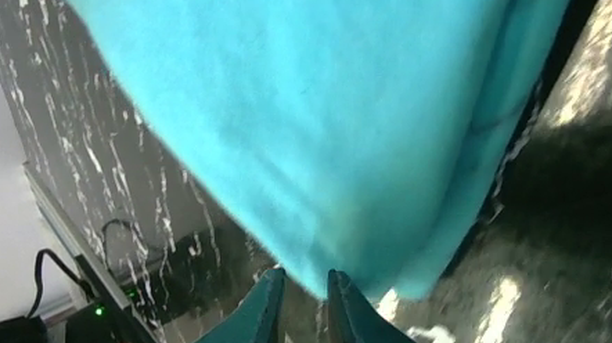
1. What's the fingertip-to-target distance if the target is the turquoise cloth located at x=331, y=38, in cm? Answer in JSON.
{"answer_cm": 6.5}
